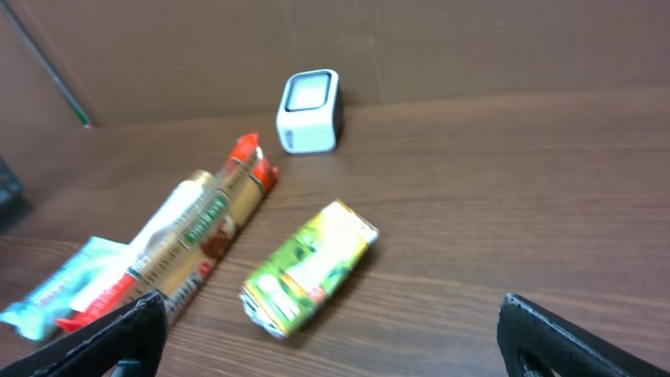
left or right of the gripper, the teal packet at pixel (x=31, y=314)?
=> left
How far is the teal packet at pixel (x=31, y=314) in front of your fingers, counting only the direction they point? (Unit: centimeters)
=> approx. 18.9 centimeters
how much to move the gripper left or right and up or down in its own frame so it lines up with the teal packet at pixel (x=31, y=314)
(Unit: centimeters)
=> 31.3 centimeters to the left and 19.4 centimeters down
